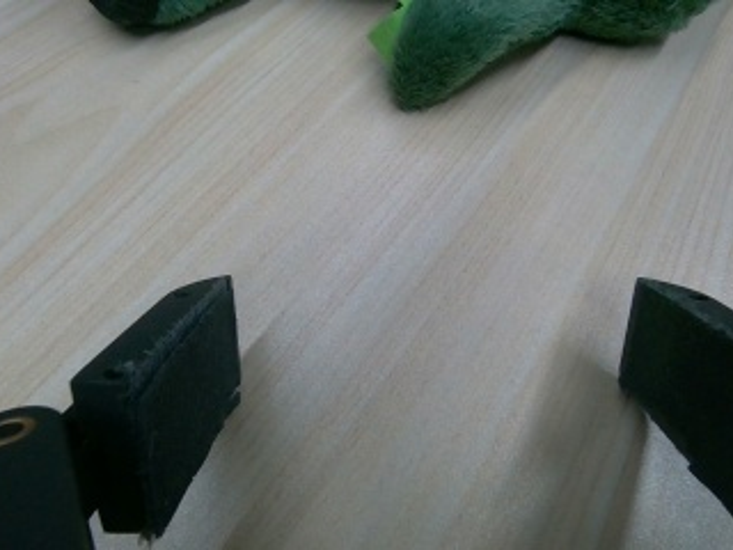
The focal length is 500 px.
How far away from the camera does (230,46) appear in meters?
0.15

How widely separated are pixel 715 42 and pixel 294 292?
5.98 inches

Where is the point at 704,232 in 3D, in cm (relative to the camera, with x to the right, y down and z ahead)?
(8.3, -1.0, 11.8)

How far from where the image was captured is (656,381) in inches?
3.14

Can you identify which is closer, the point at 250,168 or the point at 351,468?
the point at 351,468

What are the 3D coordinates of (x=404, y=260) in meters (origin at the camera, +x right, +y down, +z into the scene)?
(0.009, -0.003, 0.117)

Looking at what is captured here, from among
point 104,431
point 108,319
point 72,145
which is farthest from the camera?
point 72,145

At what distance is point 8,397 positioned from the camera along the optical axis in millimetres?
105

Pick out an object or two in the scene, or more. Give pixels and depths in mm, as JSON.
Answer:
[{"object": "green plush", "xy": [475, 40], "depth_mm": 125}]

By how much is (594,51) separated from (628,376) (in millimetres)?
105

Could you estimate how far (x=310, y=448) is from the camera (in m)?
0.10

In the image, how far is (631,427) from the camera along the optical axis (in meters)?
0.10

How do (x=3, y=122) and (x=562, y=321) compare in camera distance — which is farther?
(x=3, y=122)

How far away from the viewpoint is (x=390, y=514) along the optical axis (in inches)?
3.61

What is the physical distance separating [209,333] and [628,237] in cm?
9.8

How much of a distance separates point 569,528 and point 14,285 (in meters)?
0.13

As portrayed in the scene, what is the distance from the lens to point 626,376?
0.10m

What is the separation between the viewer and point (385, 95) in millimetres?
143
